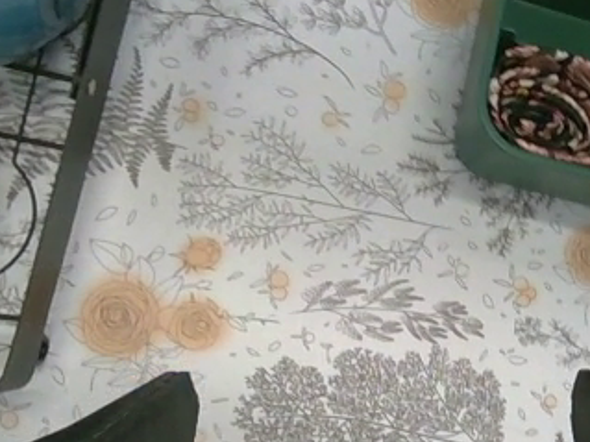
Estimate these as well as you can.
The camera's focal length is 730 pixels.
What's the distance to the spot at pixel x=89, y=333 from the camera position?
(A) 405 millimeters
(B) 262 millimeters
(A)
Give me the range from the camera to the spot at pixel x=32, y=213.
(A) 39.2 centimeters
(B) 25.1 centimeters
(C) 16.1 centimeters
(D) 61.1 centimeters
(A)
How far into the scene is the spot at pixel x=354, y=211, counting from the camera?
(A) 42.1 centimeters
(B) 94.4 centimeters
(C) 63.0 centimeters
(A)
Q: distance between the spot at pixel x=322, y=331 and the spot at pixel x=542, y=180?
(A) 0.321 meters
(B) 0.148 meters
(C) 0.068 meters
(B)
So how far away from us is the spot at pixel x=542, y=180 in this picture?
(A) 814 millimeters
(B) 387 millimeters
(B)
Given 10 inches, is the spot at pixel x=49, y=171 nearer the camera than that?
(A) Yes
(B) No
(B)
